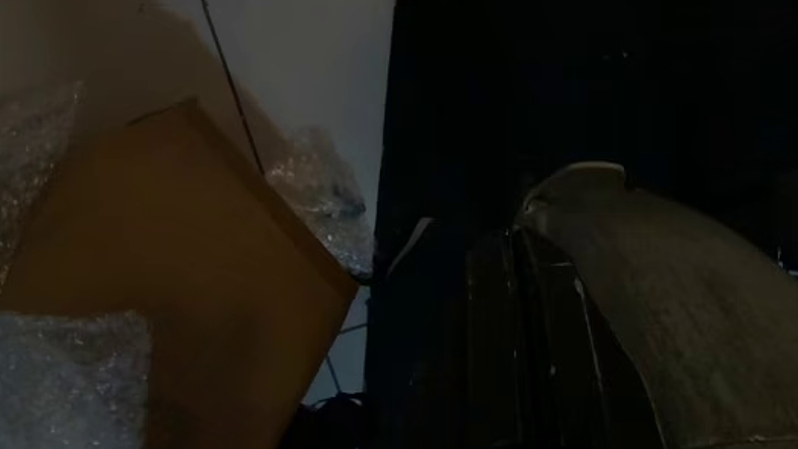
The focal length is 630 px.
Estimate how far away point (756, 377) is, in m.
0.110
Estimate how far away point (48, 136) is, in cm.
39.6
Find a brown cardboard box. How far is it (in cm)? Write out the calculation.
Location: (157, 223)
Edges: (59, 168), (293, 411)
Span in the image = sqrt((293 - 59)^2 + (411 - 168)^2) = 337 px
True span ≈ 23.5 cm
Distance = focal length * true span / span in the image = 630 * 23.5 / 337 = 43.9 cm
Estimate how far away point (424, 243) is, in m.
0.672
